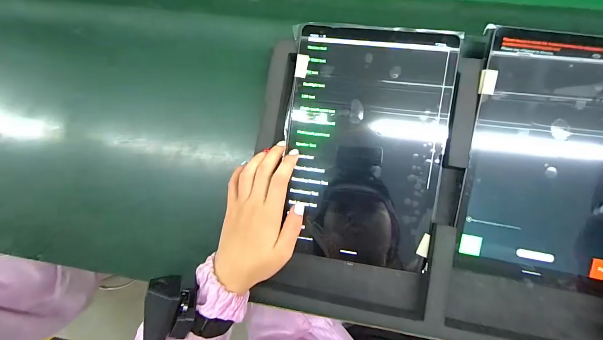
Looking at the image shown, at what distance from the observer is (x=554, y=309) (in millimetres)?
308

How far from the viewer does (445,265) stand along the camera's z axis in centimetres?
30.6

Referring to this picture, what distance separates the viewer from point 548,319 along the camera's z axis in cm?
30.7

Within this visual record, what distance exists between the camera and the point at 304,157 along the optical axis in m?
0.334

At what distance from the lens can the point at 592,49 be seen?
294mm

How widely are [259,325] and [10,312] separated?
1.619 feet

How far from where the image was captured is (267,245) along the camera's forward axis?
292mm

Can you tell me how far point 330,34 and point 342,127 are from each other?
0.102 metres

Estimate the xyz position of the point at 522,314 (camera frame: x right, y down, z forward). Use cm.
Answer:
(23.0, 15.0, 31.1)

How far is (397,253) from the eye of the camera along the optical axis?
327 millimetres

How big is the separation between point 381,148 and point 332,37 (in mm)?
133

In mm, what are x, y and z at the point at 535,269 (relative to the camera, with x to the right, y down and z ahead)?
(244, 103, 310)

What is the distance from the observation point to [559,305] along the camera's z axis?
1.007ft

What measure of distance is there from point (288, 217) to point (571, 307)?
0.303m

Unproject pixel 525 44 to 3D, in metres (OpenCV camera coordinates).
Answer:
(0.227, -0.127, 0.303)

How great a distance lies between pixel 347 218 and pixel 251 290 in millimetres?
131

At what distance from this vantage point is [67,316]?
65.1 cm

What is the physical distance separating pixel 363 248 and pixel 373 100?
0.543 feet
